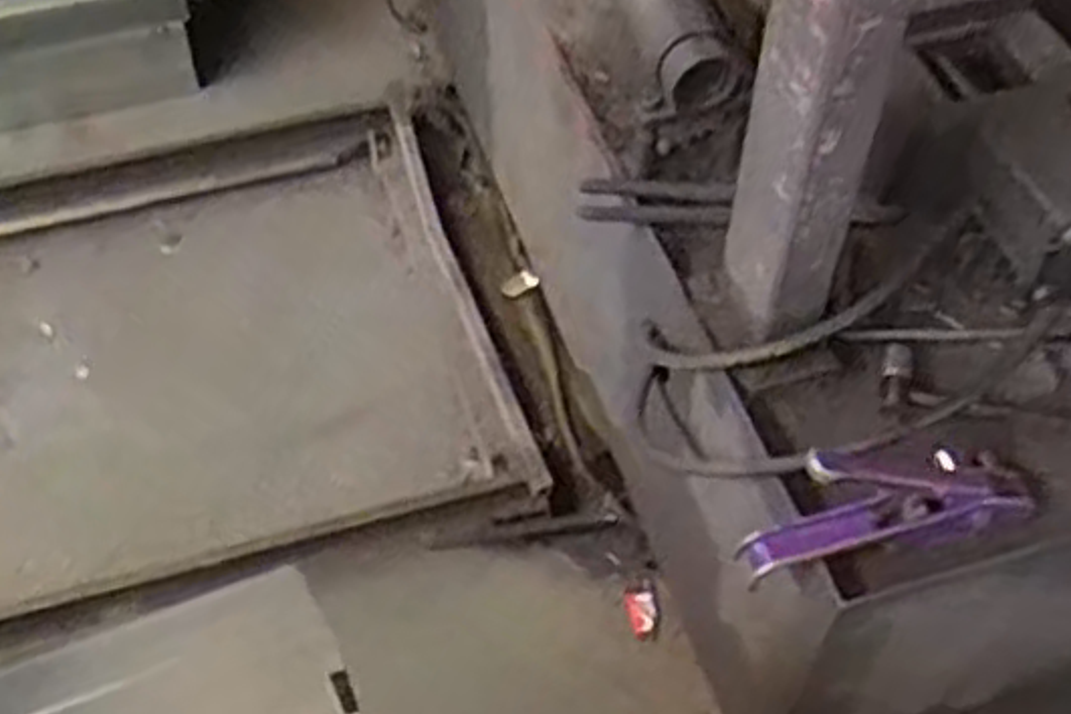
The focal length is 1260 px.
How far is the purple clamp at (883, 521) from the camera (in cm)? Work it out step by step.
Opposite edges: (738, 551), (1031, 482)
True size ~ 24.6 cm
Size in pixels = sqrt((1031 - 738)**2 + (551 - 482)**2) = 301 px
Distance from the camera = focal length * true size / size in pixels = 1260 * 24.6 / 301 = 103.0 cm
